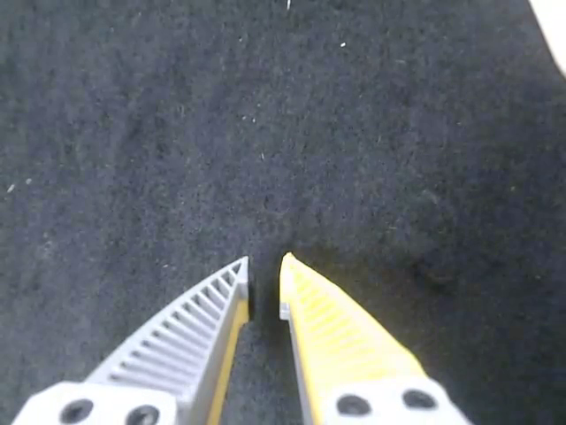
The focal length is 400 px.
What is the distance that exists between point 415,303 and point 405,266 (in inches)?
0.47

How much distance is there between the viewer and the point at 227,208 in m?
0.140

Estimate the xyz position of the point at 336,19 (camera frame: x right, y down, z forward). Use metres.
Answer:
(0.022, -0.067, 0.144)

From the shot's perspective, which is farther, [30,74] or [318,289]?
[30,74]

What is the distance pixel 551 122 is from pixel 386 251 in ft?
0.229

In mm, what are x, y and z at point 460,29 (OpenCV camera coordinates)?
(65, -62, 140)

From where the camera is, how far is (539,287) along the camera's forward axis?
0.129 m

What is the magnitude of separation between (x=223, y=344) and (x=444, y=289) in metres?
0.076

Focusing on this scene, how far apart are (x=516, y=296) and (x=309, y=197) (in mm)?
74

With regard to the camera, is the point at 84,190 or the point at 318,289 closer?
the point at 318,289

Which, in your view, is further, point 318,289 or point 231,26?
point 231,26

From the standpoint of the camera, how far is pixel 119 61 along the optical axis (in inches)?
5.85

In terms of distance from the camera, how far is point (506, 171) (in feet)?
0.439

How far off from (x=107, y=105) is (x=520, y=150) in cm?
14.4

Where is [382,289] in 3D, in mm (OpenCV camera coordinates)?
(36, 27, 133)

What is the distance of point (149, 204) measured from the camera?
142 mm

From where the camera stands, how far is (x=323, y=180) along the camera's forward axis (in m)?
0.138

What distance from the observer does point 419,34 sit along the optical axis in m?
0.141

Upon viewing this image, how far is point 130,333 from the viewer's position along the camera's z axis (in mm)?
138

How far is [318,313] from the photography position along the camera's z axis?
0.101 m

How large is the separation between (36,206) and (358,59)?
4.96 inches
